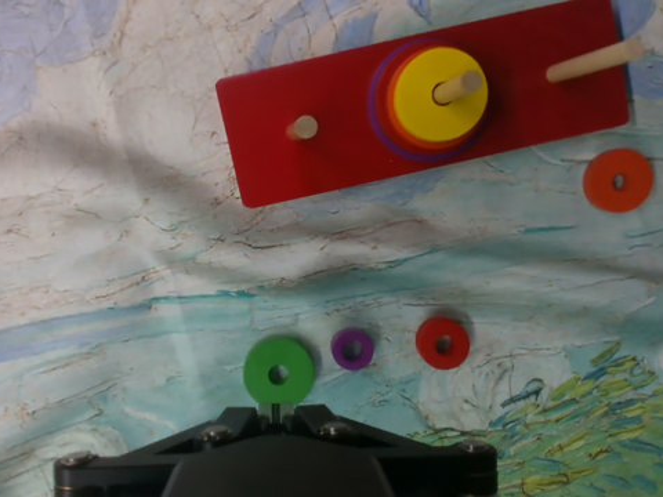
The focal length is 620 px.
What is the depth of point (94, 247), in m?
0.289
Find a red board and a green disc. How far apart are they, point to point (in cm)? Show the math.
Red board: at (539, 112), depth ≈ 28.3 cm
Green disc: at (278, 354), depth ≈ 29.4 cm
Offset across the image ≈ 16.2 cm
Depth offset = 29.4 - 28.3 = 1.1 cm
Straight-line distance = √(offset across the image² + depth offset²) = √(16.2² + 1.1²) = 16.2 cm
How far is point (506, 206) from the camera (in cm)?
29.5
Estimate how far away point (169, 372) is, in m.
0.297
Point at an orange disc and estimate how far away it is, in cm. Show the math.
Location: (619, 174)
Opposite edges: (583, 180), (652, 180)
Size in pixels = 652 - 583 = 69 px
Physical size ≈ 3.2 cm
Depth = focal length × physical size / size in pixels = 620 × 3.2 / 69 = 28.8 cm
